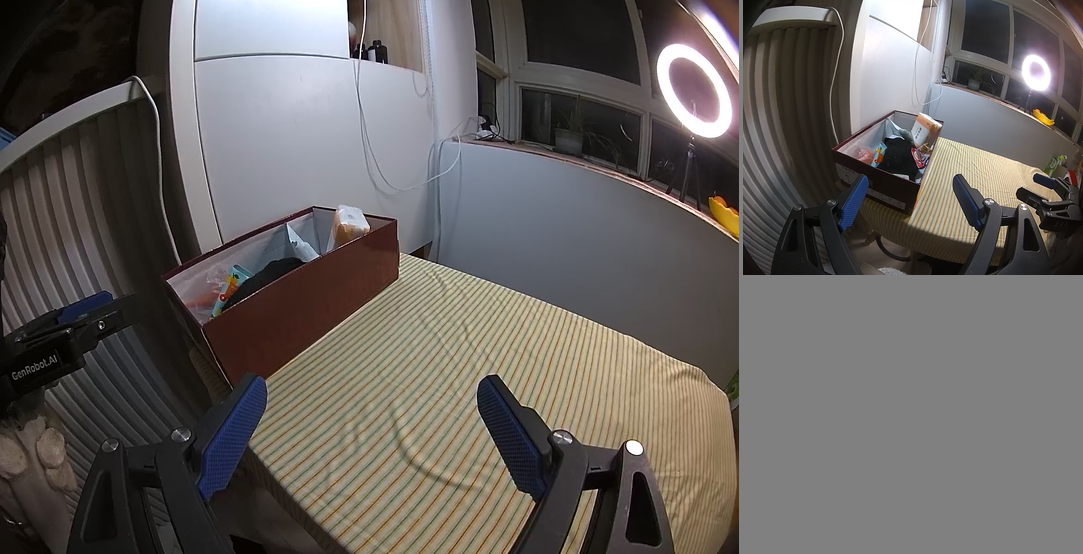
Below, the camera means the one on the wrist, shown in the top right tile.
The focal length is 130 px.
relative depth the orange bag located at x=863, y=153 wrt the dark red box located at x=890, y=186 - 10 cm
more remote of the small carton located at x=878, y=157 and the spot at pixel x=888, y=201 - the small carton located at x=878, y=157
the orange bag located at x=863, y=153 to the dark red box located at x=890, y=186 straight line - 14 cm
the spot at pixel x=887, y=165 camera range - 29 cm
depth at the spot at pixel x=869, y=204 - 24 cm
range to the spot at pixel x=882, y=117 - 40 cm
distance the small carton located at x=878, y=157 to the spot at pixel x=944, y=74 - 100 cm
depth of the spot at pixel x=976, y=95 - 69 cm
